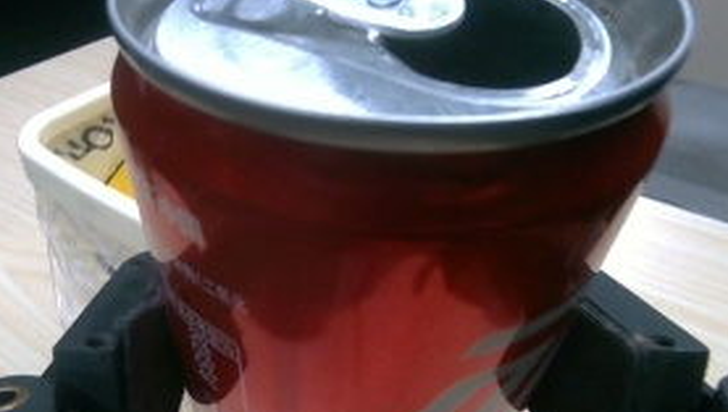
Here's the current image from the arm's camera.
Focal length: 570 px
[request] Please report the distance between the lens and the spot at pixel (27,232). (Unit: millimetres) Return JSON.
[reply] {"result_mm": 400}
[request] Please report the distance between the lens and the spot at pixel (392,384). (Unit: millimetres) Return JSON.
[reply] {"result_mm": 62}
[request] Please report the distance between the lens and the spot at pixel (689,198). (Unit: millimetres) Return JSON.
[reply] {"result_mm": 1685}
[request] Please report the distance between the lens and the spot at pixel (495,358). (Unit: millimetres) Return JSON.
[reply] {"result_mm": 65}
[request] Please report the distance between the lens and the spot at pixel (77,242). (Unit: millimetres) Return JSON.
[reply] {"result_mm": 233}
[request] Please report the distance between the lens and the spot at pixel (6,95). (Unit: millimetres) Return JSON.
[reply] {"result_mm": 562}
